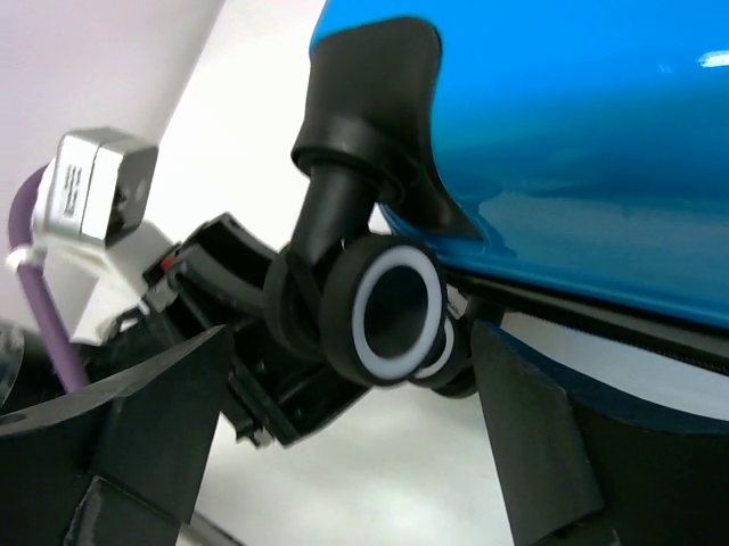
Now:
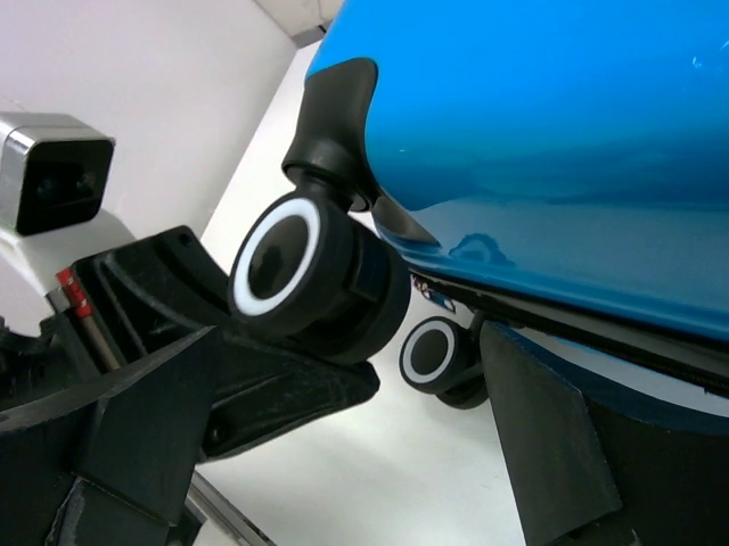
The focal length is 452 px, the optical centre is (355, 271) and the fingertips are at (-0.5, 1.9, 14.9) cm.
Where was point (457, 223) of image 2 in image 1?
[518, 220]
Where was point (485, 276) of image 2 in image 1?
[519, 274]
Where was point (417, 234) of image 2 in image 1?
[453, 229]
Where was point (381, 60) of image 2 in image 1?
[441, 23]
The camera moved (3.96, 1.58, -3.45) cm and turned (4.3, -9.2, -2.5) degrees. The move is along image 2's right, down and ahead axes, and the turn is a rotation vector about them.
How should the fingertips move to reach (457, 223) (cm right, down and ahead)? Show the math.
Match in image 1: (518, 220)
Lens distortion: small
With the camera's turn undone = (518, 220) rotated by (-4.3, 9.2, 2.5) degrees = (606, 261)
Parallax in x = 606 − 457 = 149 px
Pixels from centre = 606 − 355 = 251 px
Depth = (focal length × move right − pixels from centre × move ahead) ÷ parallax = (452 × 3.96 − 251 × (-3.45)) ÷ 149 = (1789.92 − (-865.95)) ÷ 149 = 2655.87 ÷ 149 = 17.8 cm
Right of the camera = (x − centre x) × depth ÷ focal length = (457 − 355) × 17.8 ÷ 452 = 4.0 cm
Down from the camera = (y − centre y) × depth ÷ focal length = (223 − 271) × 17.8 ÷ 452 = -1.9 cm
Offset = (right, down, depth) − fingertips = (4.0, -1.9, 17.8) − (-0.5, 1.9, 14.9) = (4.5, -3.8, 2.9) cm
Is that point where the fingertips would close? no
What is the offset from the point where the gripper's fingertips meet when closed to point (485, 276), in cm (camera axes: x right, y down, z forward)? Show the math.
Match in image 1: (519, 274)
Lens distortion: small
With the camera's turn undone = (519, 274) rotated by (-4.3, 9.2, 2.5) degrees = (607, 319)
Parallax in x = 607 − 485 = 122 px
Pixels from centre = 607 − 355 = 252 px
Depth = (focal length × move right − pixels from centre × move ahead) ÷ parallax = (452 × 3.96 − 252 × (-3.45)) ÷ 122 = (1789.92 − (-869.4)) ÷ 122 = 2659.32 ÷ 122 = 21.8 cm
Right of the camera = (x − centre x) × depth ÷ focal length = (485 − 355) × 21.8 ÷ 452 = 6.3 cm
Down from the camera = (y − centre y) × depth ÷ focal length = (276 − 271) × 21.8 ÷ 452 = 0.2 cm
Offset = (right, down, depth) − fingertips = (6.3, 0.2, 21.8) − (-0.5, 1.9, 14.9) = (6.8, -1.7, 6.9) cm
Is that point where the fingertips would close? no
